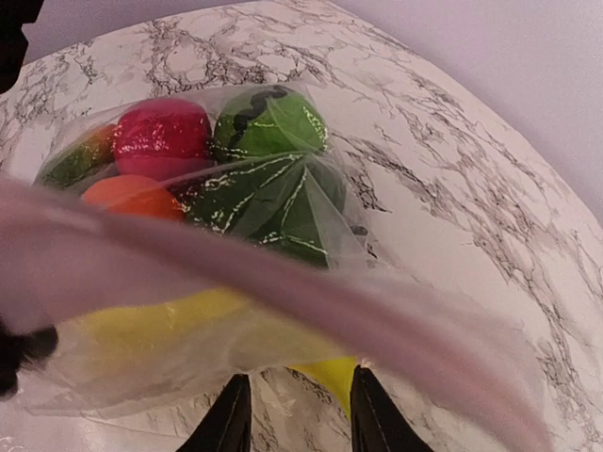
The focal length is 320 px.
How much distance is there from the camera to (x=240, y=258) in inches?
8.10

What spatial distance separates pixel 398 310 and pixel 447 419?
0.08m

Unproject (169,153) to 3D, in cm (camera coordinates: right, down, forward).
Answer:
(-7.5, -4.2, 18.2)

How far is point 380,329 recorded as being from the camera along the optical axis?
0.20m

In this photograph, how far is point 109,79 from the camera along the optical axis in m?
0.34

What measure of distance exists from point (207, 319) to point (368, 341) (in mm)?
101

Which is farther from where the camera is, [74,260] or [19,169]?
[19,169]

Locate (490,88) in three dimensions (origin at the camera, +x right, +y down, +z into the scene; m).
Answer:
(0.286, -0.196, 0.386)

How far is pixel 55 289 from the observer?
0.18m

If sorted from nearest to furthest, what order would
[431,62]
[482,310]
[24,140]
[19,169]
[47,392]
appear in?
[47,392], [482,310], [19,169], [24,140], [431,62]

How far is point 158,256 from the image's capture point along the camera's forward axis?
7.84 inches

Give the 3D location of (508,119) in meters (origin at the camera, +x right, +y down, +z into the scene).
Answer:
(0.307, -0.150, 0.379)

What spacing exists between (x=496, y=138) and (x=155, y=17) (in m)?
0.62

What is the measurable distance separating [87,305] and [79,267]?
0.03 m

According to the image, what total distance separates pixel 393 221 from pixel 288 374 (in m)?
0.14

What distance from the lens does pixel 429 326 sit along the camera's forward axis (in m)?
0.20

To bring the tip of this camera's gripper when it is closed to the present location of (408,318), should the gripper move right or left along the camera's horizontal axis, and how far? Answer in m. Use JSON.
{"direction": "right", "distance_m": 0.076}

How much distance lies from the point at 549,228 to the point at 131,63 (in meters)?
0.54

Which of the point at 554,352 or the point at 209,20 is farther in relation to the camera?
the point at 209,20

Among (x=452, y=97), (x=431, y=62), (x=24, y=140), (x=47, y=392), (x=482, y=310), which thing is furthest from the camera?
(x=431, y=62)

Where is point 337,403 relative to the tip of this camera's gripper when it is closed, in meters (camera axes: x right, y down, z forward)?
(0.025, 0.054, 0.076)

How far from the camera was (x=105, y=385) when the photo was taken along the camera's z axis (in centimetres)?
15.7

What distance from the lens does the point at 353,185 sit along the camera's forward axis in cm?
26.7

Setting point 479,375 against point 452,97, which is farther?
point 452,97

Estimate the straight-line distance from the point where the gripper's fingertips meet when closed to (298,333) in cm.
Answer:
10.0

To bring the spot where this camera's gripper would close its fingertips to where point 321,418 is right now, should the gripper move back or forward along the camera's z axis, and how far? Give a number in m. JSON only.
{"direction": "forward", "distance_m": 0.070}

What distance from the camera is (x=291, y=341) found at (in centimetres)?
18.9
